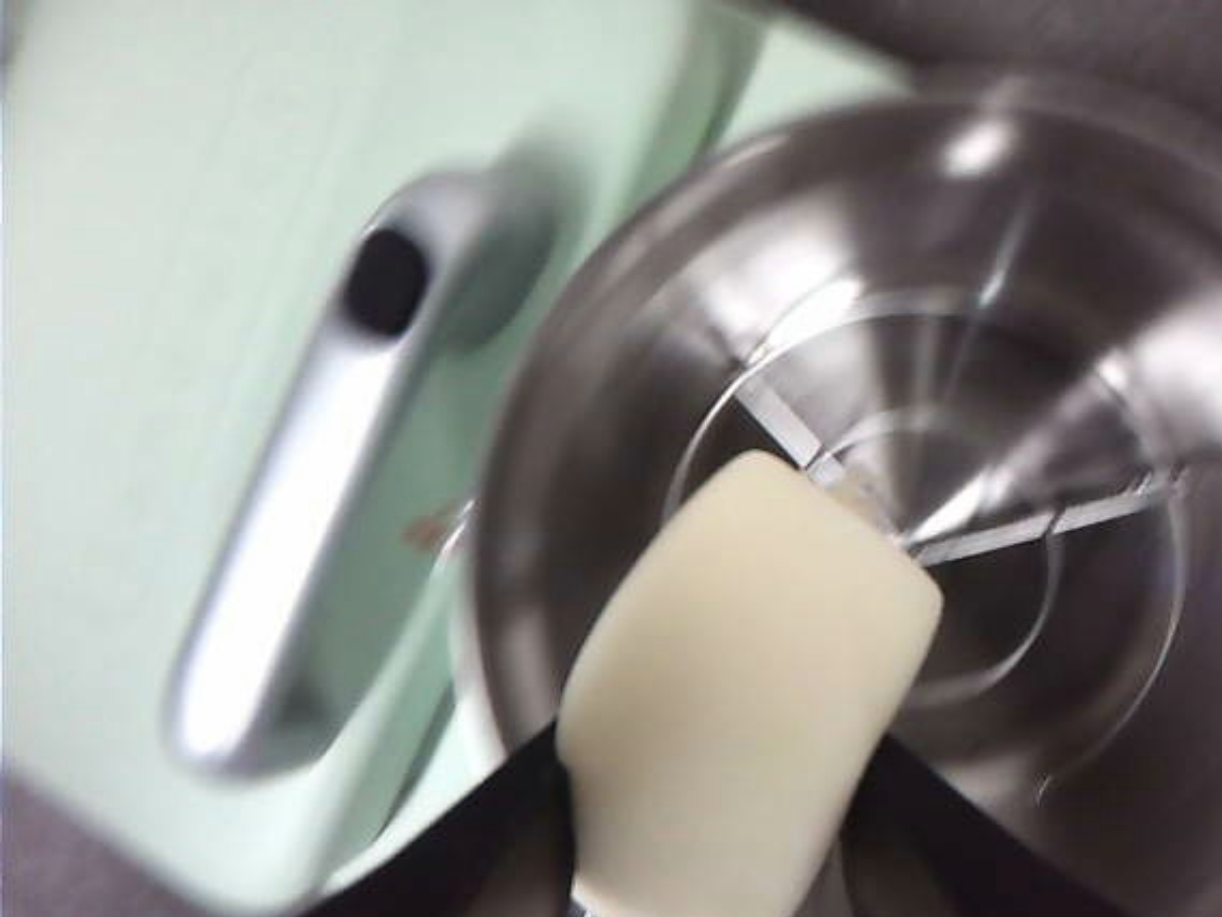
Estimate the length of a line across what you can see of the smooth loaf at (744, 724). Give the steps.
Physical size ≈ 3.4 cm
Edge pixels: (584, 644), (857, 781)
Size in pixels = √((857 − 584)² + (781 − 644)²) = 305 px
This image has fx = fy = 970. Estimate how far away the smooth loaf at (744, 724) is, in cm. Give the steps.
Depth = focal length × physical size ÷ size in pixels = 970 × 3.4 ÷ 305 = 10.8 cm
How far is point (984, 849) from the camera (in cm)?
8.6
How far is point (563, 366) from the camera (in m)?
0.168
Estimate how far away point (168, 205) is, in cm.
23.2
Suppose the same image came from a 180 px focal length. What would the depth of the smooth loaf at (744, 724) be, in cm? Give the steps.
Depth = focal length × physical size ÷ size in pixels = 180 × 3.4 ÷ 305 = 2.0 cm
